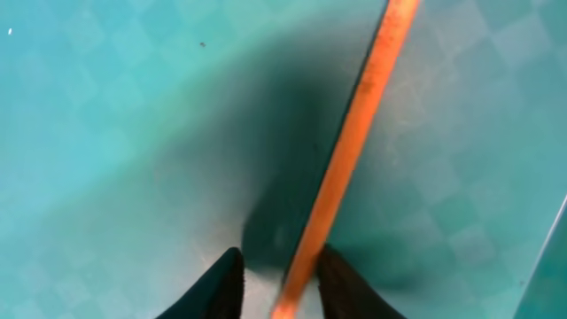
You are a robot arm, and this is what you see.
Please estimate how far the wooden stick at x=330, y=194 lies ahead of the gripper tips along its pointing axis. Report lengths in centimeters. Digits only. 0.9
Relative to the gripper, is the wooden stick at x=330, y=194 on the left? no
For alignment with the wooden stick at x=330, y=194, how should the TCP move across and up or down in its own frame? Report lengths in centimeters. 1.6 to the right / 2.1 up
